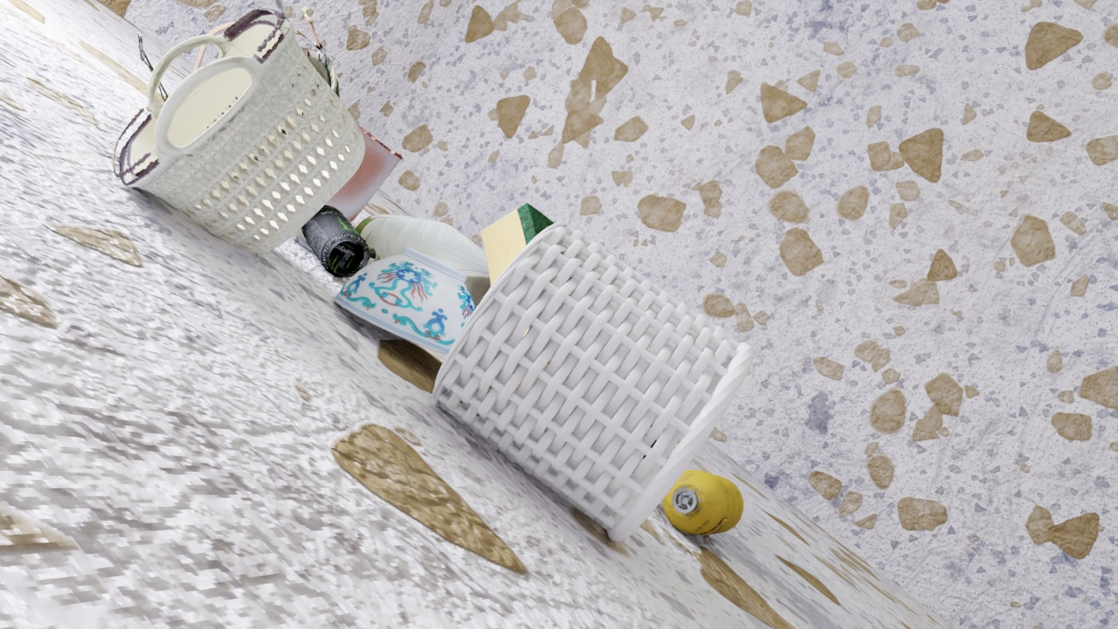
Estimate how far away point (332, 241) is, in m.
0.879
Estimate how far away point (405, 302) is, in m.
0.736
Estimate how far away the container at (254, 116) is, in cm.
69.4
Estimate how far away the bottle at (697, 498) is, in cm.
90.5
